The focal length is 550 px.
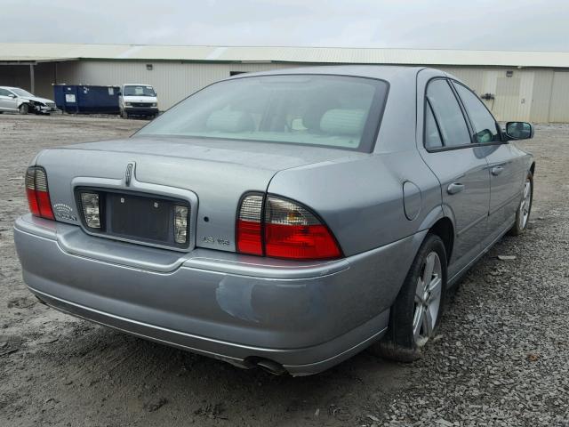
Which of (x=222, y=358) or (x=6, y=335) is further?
(x=6, y=335)

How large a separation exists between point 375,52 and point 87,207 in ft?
134

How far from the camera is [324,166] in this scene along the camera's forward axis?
7.38ft

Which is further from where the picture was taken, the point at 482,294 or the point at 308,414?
the point at 482,294

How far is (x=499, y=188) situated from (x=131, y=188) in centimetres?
280

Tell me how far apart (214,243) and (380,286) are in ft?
2.50

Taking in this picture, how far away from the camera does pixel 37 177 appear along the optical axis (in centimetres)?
268

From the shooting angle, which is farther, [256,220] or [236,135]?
[236,135]

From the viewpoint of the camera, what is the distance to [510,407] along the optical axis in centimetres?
254

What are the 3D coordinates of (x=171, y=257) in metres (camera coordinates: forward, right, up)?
(2.24, -0.46, -0.18)

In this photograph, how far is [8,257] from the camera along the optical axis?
4.47 meters

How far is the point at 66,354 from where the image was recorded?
298 centimetres

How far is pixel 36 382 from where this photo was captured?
268 centimetres

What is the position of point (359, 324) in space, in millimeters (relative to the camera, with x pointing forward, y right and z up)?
(2350, 321, -472)

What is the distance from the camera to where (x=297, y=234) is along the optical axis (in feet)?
6.82

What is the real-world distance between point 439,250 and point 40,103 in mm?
30550

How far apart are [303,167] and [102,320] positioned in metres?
1.13

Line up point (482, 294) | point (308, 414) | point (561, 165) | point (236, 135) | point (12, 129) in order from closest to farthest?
point (308, 414)
point (236, 135)
point (482, 294)
point (561, 165)
point (12, 129)

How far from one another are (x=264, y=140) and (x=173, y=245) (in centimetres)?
84

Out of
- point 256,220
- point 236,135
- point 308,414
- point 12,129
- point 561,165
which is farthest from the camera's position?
point 12,129

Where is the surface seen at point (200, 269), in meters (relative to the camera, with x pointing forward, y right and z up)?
(2.13, -0.32, -0.22)

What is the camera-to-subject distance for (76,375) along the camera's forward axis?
276 centimetres

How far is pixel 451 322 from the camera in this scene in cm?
349
